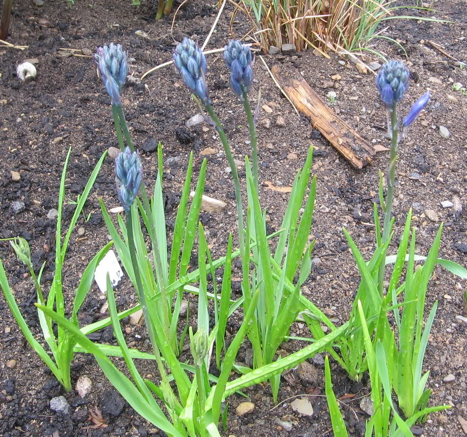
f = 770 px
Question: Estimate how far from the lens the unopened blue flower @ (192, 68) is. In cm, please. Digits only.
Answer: 58.0

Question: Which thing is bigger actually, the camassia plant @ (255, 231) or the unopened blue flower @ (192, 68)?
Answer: camassia plant

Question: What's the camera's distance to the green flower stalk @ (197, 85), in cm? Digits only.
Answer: 58.4

